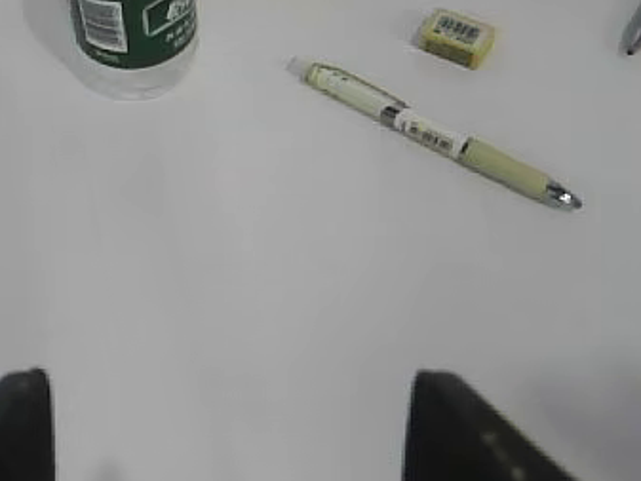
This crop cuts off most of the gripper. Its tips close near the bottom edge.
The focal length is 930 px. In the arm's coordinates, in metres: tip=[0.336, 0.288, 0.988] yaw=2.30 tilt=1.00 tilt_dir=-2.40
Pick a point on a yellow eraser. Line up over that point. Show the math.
Yellow eraser: pixel (453, 37)
Spot straight below the gripper: below the picture
Offset right in the picture ≈ 0.110 m
Offset up in the picture ≈ 0.287 m
Picture right, in the arm's axes = (cos(yaw), sin(yaw)) = (cos(2.30), sin(2.30)) = (-0.666, 0.746)
Picture up, in the arm's axes = (-sin(yaw), cos(yaw)) = (-0.746, -0.666)
Move = offset right × picture right + offset up × picture up = 0.110 × (-0.666, 0.746) + 0.287 × (-0.746, -0.666) = (-0.287, -0.109) m
Target = tip + move = (0.336, 0.288) + (-0.287, -0.109) = (0.049, 0.179) m
Length of the move = √((-0.287)² + (-0.109)²) = 0.307 m
Lined up before moving (within 0.02 m)? 0.307 ≥ 0.02, so no
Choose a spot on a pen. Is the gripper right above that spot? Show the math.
Pen: pixel (326, 78)
Spot straight below the gripper: below the picture
Offset right in the picture ≈ 0.047 m
Offset up in the picture ≈ 0.266 m
Picture right, in the arm's axes = (cos(yaw), sin(yaw)) = (cos(2.30), sin(2.30)) = (-0.666, 0.746)
Picture up, in the arm's axes = (-sin(yaw), cos(yaw)) = (-0.746, -0.666)
Move = offset right × picture right + offset up × picture up = 0.047 × (-0.666, 0.746) + 0.266 × (-0.746, -0.666) = (-0.230, -0.142) m
Target = tip + move = (0.336, 0.288) + (-0.230, -0.142) = (0.106, 0.146) m
Length of the move = √((-0.230)² + (-0.142)²) = 0.270 m
Lined up (within 0.02 m)? 0.270 ≥ 0.02, so no
